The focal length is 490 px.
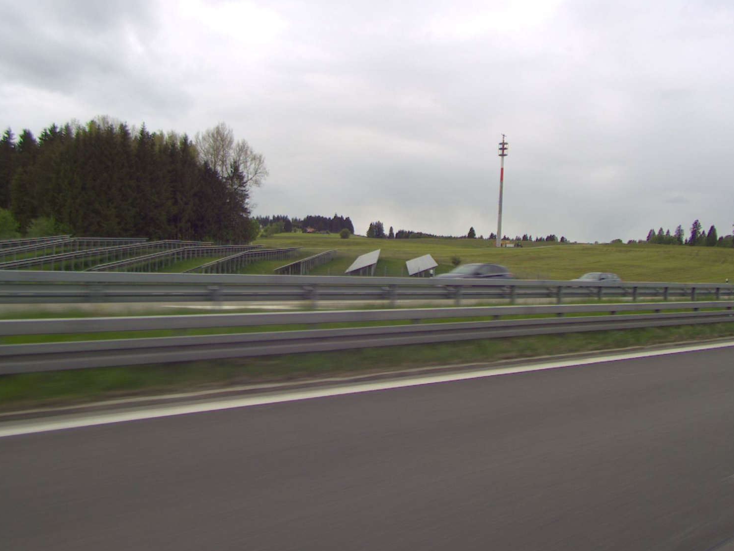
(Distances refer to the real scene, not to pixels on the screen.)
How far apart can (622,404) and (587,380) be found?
133 centimetres

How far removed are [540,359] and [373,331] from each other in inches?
141

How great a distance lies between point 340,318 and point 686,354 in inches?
297

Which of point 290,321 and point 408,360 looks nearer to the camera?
point 290,321

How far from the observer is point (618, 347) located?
1066cm

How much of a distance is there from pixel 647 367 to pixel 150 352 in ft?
25.7

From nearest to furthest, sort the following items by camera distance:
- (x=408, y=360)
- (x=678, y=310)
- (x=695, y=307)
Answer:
(x=408, y=360)
(x=678, y=310)
(x=695, y=307)

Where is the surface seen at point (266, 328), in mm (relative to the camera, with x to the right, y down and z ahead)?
(-1607, 799, 7640)

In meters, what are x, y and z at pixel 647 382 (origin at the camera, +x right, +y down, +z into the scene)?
(4.05, 1.48, 7.27)

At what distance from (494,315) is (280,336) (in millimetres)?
4649

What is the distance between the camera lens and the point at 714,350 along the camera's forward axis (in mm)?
10777

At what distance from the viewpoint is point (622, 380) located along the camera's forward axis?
296 inches

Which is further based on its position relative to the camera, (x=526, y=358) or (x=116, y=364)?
(x=526, y=358)

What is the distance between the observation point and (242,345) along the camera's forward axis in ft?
21.0

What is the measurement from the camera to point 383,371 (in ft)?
23.7

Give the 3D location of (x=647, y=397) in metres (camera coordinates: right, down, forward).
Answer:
(3.59, 1.50, 6.46)

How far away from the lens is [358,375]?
694 centimetres

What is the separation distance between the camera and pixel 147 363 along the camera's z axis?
19.6 feet

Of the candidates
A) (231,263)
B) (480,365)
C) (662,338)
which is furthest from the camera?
(231,263)

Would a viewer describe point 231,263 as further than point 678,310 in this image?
Yes

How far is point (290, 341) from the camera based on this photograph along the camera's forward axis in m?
6.82

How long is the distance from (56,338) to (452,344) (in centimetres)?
615

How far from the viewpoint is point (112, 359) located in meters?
5.51
